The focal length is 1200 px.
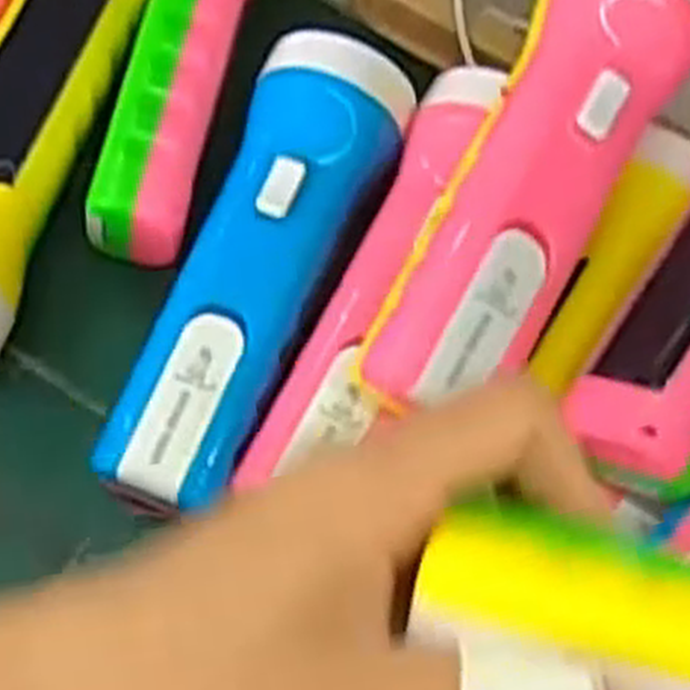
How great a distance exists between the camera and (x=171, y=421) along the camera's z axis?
360mm

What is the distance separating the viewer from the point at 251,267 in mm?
377

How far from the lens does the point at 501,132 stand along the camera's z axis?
0.36m

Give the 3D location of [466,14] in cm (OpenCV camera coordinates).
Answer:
(4.4, -12.1, 45.1)

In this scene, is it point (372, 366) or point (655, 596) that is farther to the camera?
point (372, 366)

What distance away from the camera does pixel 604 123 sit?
0.36m

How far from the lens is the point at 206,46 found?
40.3cm

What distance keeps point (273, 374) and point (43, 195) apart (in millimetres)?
99

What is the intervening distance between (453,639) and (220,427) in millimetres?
156

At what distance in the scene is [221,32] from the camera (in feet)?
1.33

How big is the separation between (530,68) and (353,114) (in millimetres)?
61

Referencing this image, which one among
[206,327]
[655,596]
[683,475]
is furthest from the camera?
[206,327]

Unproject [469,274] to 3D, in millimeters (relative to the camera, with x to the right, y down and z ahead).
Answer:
(35, -20, 347)

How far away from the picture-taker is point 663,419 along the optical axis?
33.1cm

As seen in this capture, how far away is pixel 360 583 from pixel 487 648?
0.085ft

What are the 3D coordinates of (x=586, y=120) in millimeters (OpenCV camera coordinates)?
(70, -65, 360)

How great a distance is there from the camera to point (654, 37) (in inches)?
14.43

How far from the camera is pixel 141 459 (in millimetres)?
356

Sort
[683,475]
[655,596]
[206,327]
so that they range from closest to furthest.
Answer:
[655,596] < [683,475] < [206,327]

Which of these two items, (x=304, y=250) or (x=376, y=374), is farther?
(x=304, y=250)

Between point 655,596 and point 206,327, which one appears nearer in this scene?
point 655,596

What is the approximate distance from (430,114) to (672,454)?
145 mm

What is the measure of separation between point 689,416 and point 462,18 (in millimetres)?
186
